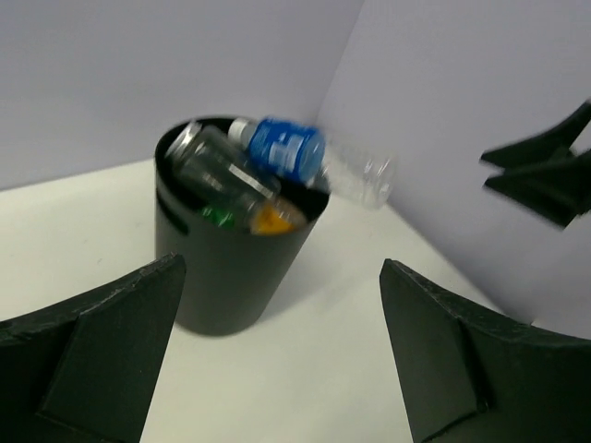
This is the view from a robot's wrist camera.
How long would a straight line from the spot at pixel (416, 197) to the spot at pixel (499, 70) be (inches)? About 11.9 inches, straight-line.
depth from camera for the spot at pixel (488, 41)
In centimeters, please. Approximately 65.3 centimeters.
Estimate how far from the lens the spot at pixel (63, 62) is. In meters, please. 0.504 meters or so.
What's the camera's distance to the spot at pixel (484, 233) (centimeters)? I'd estimate 76.6 centimeters.
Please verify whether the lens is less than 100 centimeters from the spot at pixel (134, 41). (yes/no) Yes.
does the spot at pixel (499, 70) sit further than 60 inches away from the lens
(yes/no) No.
